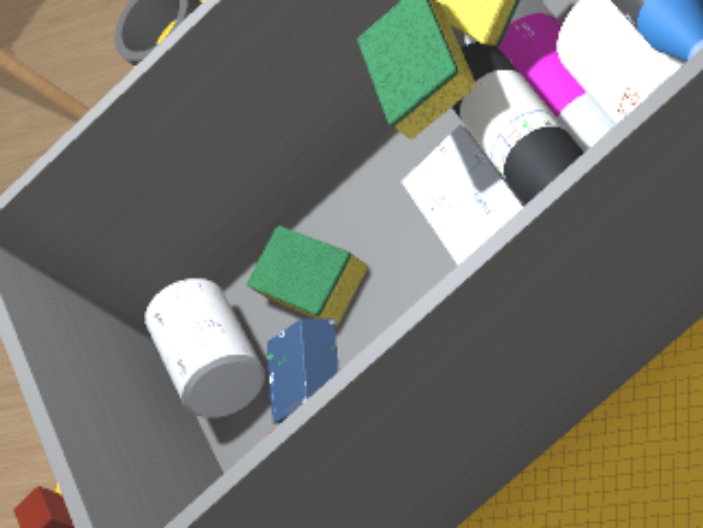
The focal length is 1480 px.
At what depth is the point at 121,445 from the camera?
119.4 cm

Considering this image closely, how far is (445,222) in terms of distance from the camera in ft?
3.89

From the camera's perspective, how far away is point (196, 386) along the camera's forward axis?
4.198ft

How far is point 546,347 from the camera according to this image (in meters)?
1.04

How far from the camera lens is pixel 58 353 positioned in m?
1.23

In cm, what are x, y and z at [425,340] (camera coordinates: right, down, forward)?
(4.9, 5.1, 98.2)

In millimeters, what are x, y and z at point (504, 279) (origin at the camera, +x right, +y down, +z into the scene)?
(101, 10, 973)

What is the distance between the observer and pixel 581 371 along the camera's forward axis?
1079 millimetres

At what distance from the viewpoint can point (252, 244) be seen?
1408 millimetres

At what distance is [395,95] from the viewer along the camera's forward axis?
1138 mm

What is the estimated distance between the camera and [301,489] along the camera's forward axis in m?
1.03
